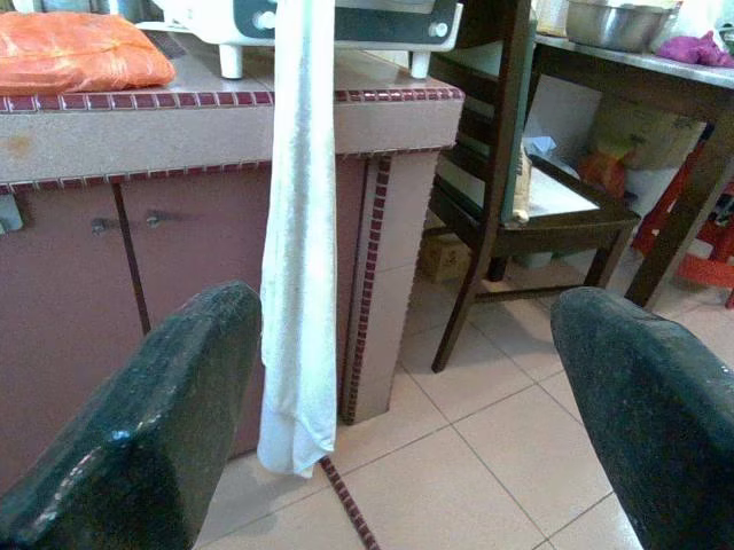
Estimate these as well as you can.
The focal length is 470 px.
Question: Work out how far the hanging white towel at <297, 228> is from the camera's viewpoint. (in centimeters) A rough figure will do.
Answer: 55 centimeters from the camera.

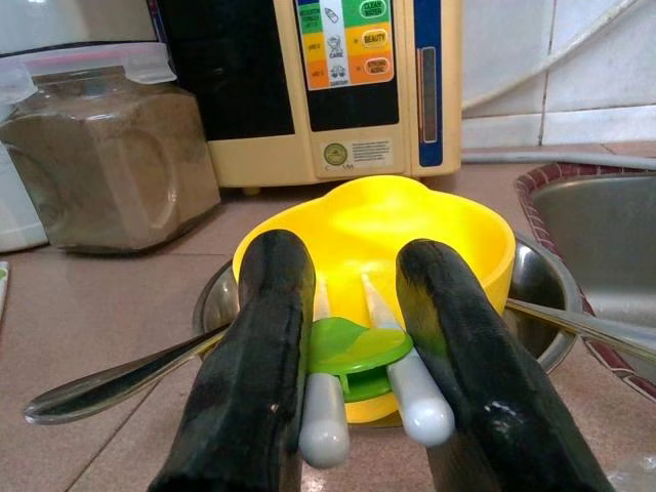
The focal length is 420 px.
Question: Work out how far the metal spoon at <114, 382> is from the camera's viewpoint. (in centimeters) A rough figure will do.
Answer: 13 centimeters from the camera.

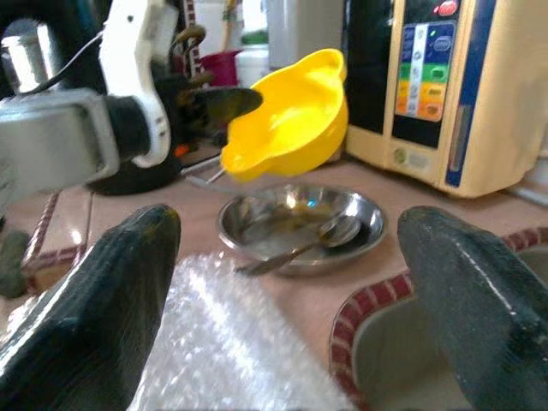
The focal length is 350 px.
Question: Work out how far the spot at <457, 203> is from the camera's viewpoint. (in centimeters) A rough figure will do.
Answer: 41 centimeters from the camera.

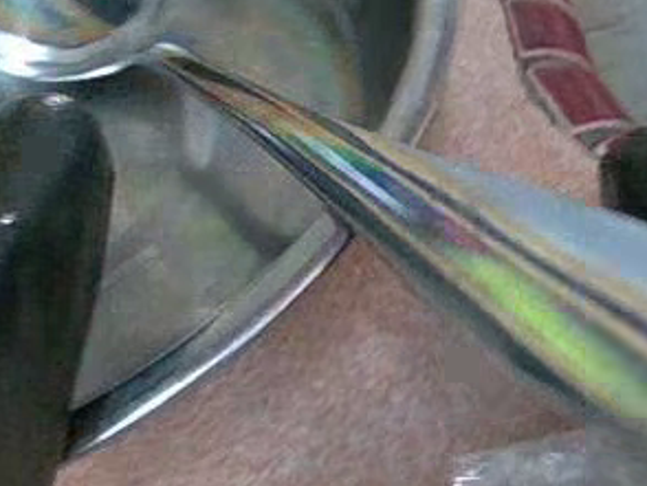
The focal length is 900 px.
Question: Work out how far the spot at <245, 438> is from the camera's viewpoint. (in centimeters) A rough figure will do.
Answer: 12 centimeters from the camera.

